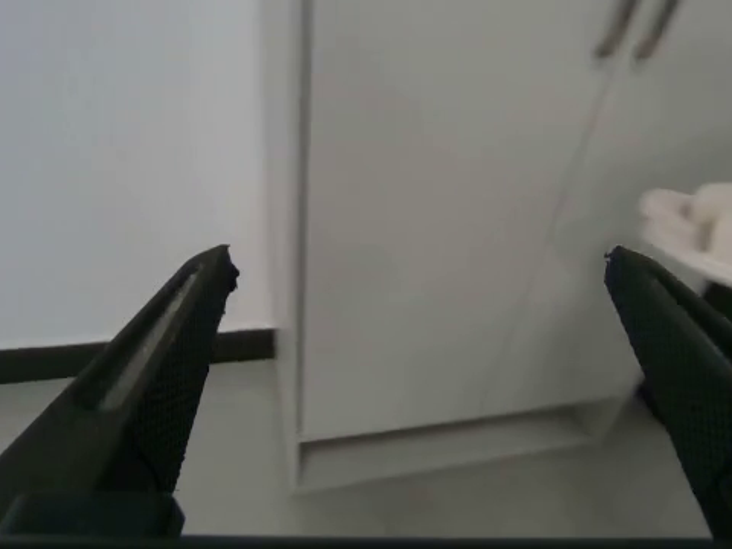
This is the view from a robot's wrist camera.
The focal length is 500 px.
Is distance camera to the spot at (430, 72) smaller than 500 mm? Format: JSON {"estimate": true}
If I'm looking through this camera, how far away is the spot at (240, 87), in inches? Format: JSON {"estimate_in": 21.9}
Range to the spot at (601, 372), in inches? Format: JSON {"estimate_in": 26.0}
